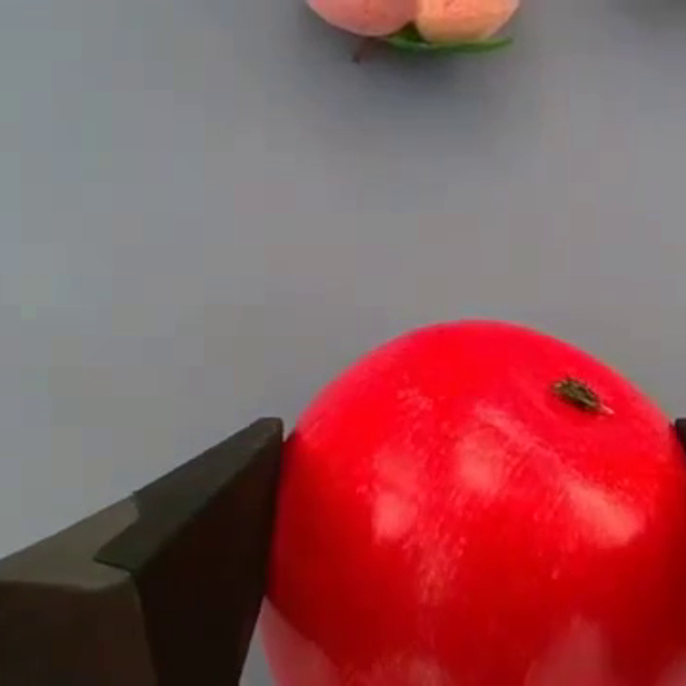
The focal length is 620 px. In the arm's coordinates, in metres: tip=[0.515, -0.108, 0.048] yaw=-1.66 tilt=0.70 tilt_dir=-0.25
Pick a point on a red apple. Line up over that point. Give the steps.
Red apple: pixel (484, 504)
Going straight down, the gripper lands at: (479, 457)
Error right in the picture ≈ -0.006 m
Error up in the picture ≈ -0.011 m
Picture right, in the arm's axes = (cos(yaw), sin(yaw)) = (cos(-1.66), sin(-1.66)) = (-0.089, -0.996)
Picture up, in the arm's axes = (-sin(yaw), cos(yaw)) = (0.996, -0.089)
Move = error right · picture right + error up · picture up = -0.006 · (-0.089, -0.996) + (-0.011) · (0.996, -0.089) = (-0.010, 0.007) m
Target = tip + move = (0.515, -0.108) + (-0.010, 0.007) = (0.505, -0.101) m
Distance to move = √((-0.010)² + 0.007²) = 0.012 m
Already lined up (within 0.02 m)? 0.012 < 0.02, so yes
